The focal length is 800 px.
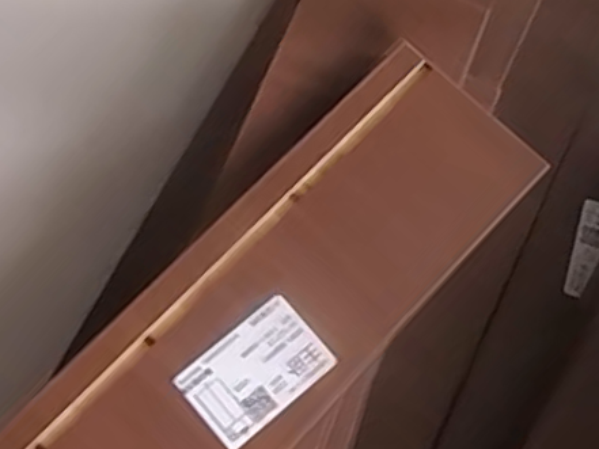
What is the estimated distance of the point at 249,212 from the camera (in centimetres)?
36.7

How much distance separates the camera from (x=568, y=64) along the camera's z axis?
49.7cm

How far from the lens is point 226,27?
495 millimetres

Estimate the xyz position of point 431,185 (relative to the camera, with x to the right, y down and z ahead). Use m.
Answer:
(0.061, -0.018, 0.369)

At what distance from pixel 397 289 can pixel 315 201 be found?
0.056 metres

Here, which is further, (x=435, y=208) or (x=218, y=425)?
(x=435, y=208)

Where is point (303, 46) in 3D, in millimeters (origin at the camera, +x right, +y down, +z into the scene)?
(2, -89, 408)

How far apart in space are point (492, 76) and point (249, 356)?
22.3 centimetres

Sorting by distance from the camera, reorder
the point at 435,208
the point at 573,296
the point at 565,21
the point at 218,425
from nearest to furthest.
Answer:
the point at 218,425
the point at 435,208
the point at 573,296
the point at 565,21

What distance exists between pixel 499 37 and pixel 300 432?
25.7 cm

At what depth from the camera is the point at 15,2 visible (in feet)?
1.576

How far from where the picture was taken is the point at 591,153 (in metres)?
0.482

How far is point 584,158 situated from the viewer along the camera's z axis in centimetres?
48.1

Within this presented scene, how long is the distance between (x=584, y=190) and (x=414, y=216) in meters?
0.162

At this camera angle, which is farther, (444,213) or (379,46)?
(379,46)

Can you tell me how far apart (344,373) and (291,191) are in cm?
8.8

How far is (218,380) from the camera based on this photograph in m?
0.338

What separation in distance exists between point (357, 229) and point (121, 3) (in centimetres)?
23.0

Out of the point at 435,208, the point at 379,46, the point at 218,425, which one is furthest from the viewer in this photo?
the point at 379,46

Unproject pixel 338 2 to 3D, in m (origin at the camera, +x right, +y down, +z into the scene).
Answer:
(0.020, -0.113, 0.414)

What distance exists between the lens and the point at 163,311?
349 mm

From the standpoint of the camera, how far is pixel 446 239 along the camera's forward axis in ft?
1.181

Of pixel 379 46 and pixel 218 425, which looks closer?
pixel 218 425
